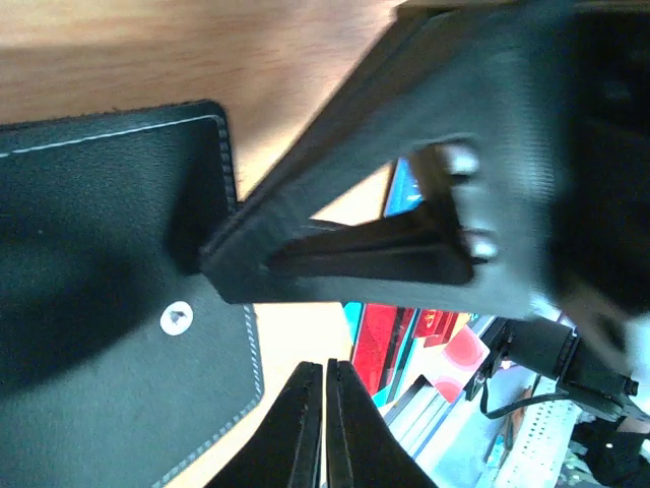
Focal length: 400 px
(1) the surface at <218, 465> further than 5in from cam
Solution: Yep
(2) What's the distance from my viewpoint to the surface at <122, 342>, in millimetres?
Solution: 102mm
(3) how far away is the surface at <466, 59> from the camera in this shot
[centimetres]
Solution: 6.0cm
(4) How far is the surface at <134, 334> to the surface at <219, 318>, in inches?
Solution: 1.0in
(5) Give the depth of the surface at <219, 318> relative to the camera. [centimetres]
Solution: 12.3cm
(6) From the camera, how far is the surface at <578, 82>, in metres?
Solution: 0.061m
